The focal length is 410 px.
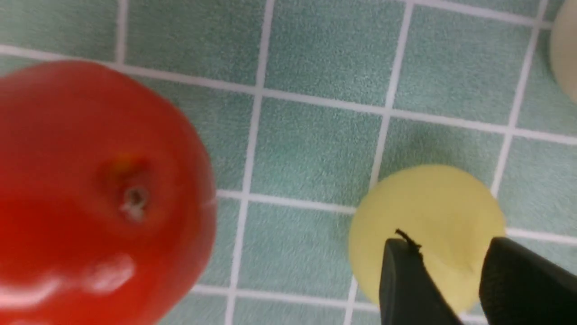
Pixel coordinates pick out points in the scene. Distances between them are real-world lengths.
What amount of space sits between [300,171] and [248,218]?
0.027m

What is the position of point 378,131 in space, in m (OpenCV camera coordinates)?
(0.033, -0.013, 0.152)

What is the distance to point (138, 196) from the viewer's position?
0.087 metres

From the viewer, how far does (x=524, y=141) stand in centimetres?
15.6

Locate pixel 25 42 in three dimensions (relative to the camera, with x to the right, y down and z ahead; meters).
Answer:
(-0.089, -0.042, 0.137)

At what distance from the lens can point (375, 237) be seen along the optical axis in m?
0.130

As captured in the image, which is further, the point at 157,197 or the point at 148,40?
the point at 148,40

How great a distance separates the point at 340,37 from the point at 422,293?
92 millimetres

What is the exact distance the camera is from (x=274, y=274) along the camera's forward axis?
16.0 centimetres

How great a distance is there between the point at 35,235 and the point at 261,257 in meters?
0.092

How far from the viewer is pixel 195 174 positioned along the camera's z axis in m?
0.102

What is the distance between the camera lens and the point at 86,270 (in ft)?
0.263

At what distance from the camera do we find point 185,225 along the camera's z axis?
0.097m

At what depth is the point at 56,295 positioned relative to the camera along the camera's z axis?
78 millimetres

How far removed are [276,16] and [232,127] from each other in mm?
42

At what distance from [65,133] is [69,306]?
1.35 inches

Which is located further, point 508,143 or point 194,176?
point 508,143

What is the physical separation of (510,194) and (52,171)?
0.509 ft

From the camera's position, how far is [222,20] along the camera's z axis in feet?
0.460

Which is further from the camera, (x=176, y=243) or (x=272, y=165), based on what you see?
(x=272, y=165)

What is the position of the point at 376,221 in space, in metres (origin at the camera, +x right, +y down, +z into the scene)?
(0.028, 0.018, 0.131)
